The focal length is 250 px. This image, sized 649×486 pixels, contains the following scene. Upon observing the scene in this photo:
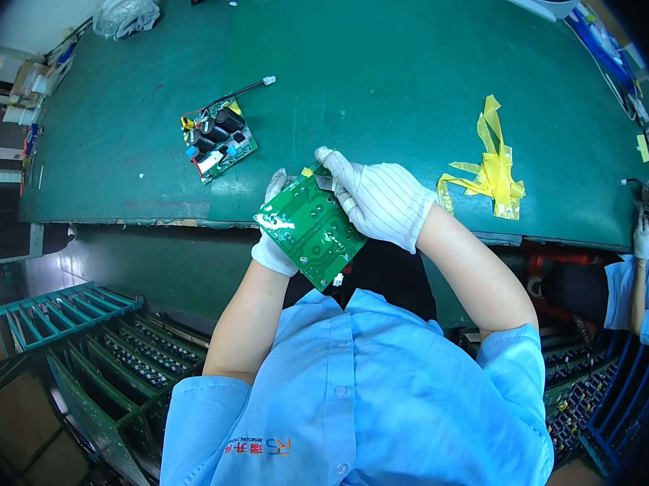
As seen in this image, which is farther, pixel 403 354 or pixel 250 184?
pixel 250 184

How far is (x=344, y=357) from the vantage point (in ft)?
0.857

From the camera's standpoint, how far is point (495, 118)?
0.303 m

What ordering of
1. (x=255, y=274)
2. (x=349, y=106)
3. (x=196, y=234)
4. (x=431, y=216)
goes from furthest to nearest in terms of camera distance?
(x=196, y=234) > (x=349, y=106) > (x=255, y=274) > (x=431, y=216)

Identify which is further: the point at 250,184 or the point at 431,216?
the point at 250,184

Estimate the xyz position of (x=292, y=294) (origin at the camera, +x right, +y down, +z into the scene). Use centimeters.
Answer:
(-7.1, 11.5, 54.3)

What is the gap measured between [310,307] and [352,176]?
286mm

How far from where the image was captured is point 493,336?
0.785ft

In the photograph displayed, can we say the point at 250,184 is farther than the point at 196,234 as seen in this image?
No

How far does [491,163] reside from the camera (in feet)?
1.032

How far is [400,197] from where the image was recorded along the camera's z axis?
0.248 meters

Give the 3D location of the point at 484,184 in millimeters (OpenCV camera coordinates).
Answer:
(257, -93, 330)

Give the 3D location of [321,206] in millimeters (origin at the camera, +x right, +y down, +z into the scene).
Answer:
(-3, -44, 295)

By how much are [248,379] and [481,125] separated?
53.4 centimetres

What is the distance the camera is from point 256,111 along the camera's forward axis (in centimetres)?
37.6

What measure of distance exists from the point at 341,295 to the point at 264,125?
0.337 metres

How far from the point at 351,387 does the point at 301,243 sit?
16.9 centimetres

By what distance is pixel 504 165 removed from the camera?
310 millimetres

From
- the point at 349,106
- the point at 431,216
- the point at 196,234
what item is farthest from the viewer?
the point at 196,234

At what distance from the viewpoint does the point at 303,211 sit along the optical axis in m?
0.285

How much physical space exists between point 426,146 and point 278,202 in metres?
0.246

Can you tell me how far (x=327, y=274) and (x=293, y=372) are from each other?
12.4 cm

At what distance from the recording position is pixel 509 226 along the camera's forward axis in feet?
1.089
